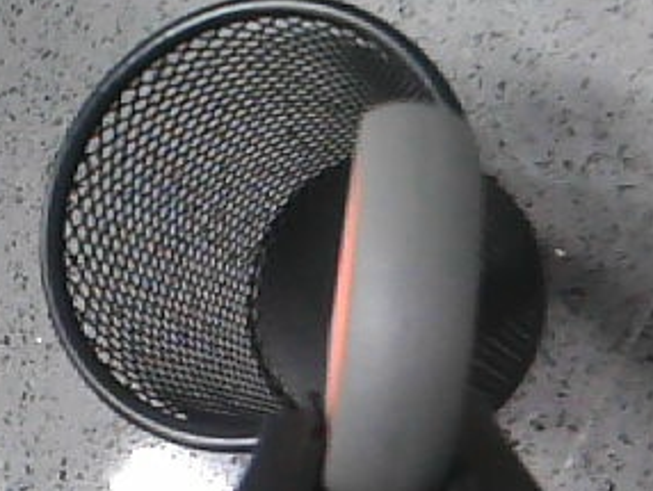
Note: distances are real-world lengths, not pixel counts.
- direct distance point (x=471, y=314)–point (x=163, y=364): 15.6 centimetres
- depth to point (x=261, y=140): 27.4 centimetres
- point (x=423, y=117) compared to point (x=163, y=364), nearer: point (x=423, y=117)
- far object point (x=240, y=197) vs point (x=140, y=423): point (x=240, y=197)
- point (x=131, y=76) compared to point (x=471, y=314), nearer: point (x=471, y=314)
